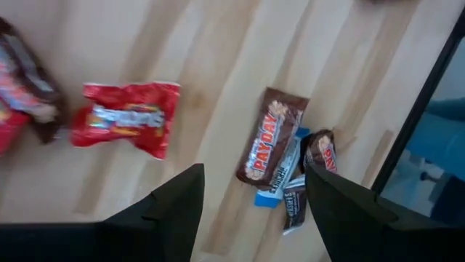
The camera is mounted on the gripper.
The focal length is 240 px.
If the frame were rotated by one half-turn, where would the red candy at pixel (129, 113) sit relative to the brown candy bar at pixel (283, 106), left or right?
Right
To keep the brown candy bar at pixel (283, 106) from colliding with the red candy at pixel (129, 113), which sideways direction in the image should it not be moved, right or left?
Left
